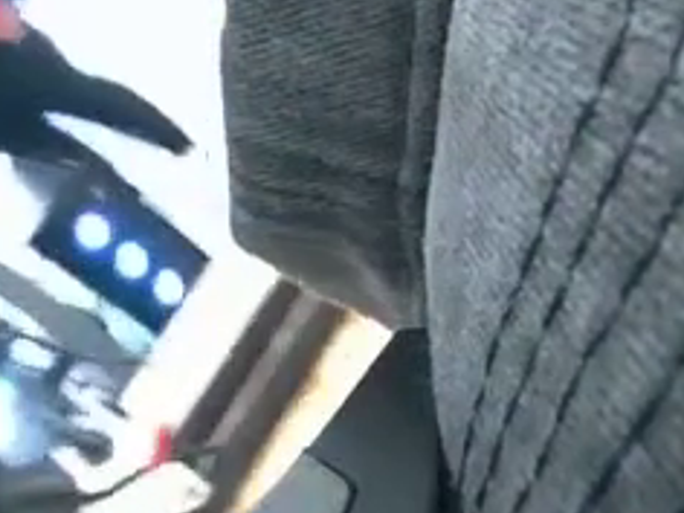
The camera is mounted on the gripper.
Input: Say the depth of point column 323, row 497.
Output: Relative to the camera, point column 323, row 497 sits at a depth of 7 cm.
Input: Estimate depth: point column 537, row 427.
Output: The range from the camera to point column 537, row 427 is 7 cm.
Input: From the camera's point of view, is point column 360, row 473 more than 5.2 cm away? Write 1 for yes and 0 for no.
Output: 1
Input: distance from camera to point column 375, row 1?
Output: In camera coordinates, point column 375, row 1 has a depth of 12 cm.
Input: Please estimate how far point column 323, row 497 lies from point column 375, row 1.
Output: The 3D distance between point column 323, row 497 and point column 375, row 1 comes to 7 cm.
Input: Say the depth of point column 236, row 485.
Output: Point column 236, row 485 sits 60 cm from the camera.
